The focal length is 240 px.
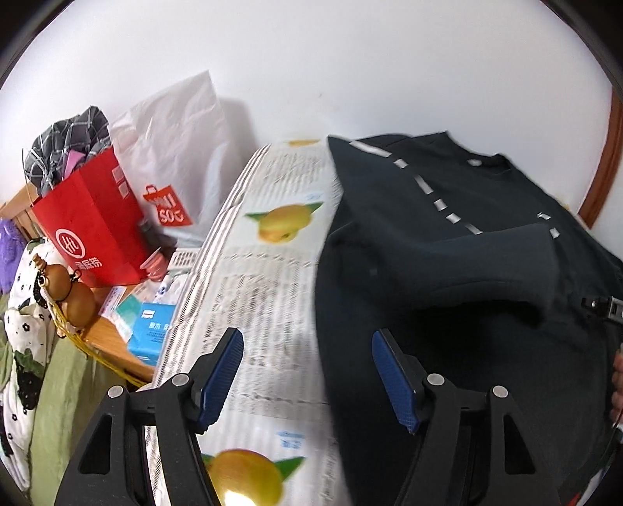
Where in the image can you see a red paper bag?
(90,234)

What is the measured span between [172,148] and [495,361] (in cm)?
46.5

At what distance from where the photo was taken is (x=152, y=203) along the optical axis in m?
0.367

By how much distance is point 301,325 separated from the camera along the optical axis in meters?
0.176

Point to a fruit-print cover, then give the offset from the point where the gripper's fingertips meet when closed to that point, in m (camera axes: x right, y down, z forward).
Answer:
[273,249], offset (-0.033, -0.054, 0.090)

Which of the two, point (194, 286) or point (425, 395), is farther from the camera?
point (194, 286)

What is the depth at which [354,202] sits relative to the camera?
0.224m

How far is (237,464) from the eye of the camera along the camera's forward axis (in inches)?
4.30

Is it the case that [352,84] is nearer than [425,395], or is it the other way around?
[425,395]

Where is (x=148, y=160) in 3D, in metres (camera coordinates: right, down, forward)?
(-0.252, -0.173, 0.287)

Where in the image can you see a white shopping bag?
(175, 144)

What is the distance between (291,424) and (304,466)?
0.030 m

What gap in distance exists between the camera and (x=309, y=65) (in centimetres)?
29.8

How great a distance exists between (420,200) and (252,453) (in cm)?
27.6

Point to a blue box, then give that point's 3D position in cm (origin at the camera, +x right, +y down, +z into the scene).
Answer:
(150,335), at (-22.7, 9.4, 28.2)

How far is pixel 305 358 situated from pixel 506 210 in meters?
0.365

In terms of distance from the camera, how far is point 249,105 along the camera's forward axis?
1.172ft

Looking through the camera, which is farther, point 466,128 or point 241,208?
point 466,128

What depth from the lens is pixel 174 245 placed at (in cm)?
44.5

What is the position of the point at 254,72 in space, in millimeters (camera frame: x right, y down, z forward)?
(-96, -347, 308)

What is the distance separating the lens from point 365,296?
17.9 centimetres
